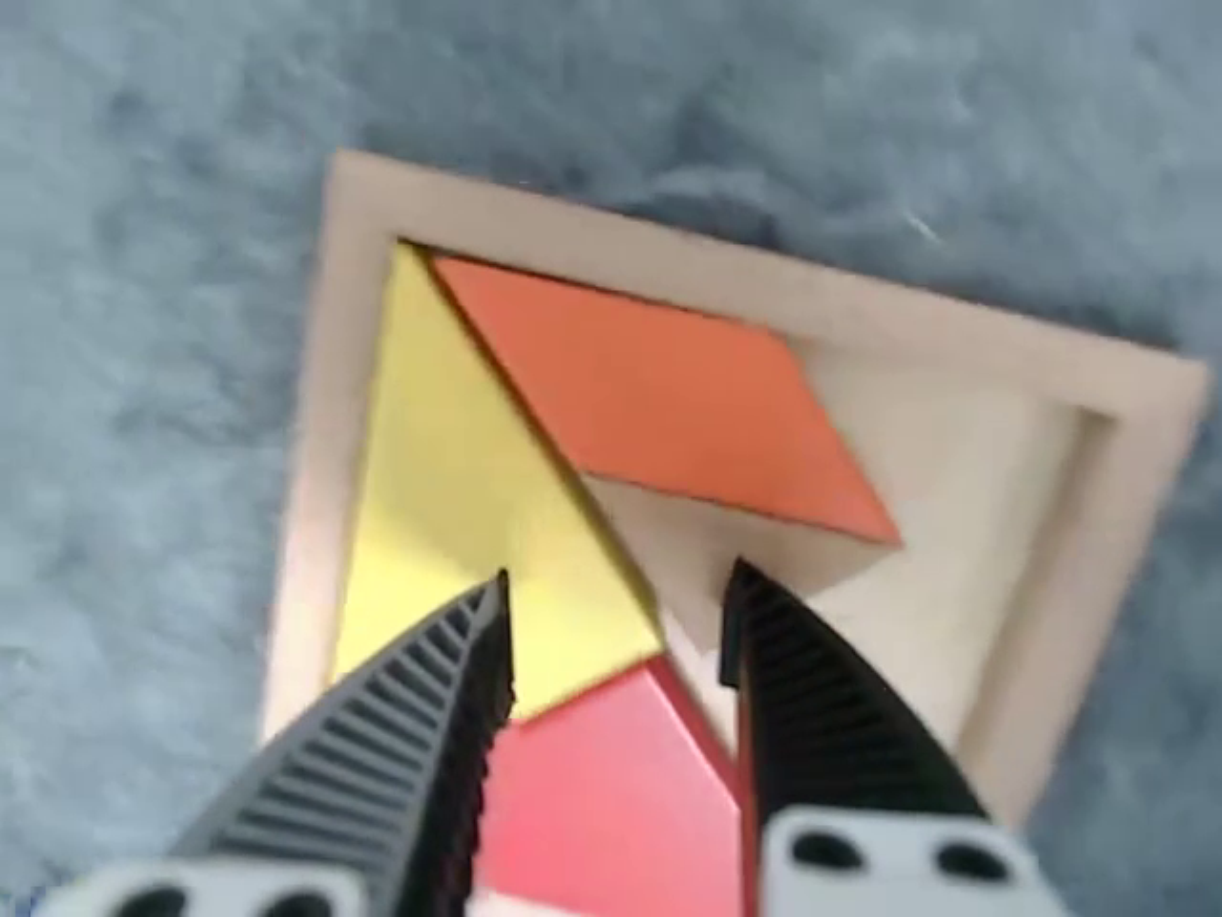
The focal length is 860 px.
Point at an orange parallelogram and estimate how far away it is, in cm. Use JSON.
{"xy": [659, 392], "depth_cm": 12.2}
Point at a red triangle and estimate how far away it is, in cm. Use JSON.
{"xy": [611, 805], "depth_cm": 14.1}
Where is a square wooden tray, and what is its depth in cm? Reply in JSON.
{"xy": [1127, 480], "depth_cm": 12.5}
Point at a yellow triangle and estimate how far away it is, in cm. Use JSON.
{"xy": [461, 480], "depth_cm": 12.8}
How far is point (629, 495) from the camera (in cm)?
12.7
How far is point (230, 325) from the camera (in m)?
0.13
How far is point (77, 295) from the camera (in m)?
0.14
